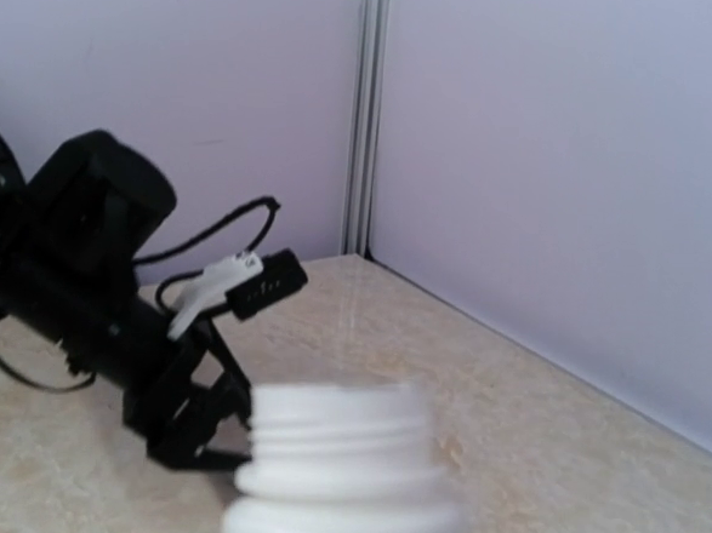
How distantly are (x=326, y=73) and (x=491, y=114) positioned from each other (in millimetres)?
274

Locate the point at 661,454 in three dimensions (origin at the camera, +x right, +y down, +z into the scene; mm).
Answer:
(283, 174, 527)

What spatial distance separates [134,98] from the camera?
2.436 ft

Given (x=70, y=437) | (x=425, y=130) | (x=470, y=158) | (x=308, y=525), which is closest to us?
(x=308, y=525)

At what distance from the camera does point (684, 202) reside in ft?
1.853

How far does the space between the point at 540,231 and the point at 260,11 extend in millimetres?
471

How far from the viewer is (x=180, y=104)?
0.784 m

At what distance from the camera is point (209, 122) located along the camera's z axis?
817 mm

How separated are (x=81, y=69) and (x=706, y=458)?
79.9 cm

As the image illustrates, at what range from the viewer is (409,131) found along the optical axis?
89.3cm

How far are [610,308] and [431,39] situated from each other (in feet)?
1.428

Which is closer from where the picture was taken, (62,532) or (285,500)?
(285,500)

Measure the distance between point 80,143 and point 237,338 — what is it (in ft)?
1.295

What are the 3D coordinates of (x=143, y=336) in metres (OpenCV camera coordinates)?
(-0.128, 0.042, 0.361)

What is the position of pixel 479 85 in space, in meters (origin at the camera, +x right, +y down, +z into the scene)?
(0.158, -0.231, 0.766)

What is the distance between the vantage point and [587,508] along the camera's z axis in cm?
45.6

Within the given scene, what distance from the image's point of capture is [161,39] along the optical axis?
737 mm

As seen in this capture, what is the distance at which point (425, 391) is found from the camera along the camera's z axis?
60.4 centimetres

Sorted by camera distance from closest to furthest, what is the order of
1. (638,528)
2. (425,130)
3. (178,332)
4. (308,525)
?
(308,525) < (178,332) < (638,528) < (425,130)

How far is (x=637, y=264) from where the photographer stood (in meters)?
0.619

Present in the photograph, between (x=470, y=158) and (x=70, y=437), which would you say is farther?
(x=470, y=158)

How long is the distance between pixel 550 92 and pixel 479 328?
0.961ft

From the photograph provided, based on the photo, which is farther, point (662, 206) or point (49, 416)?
point (662, 206)
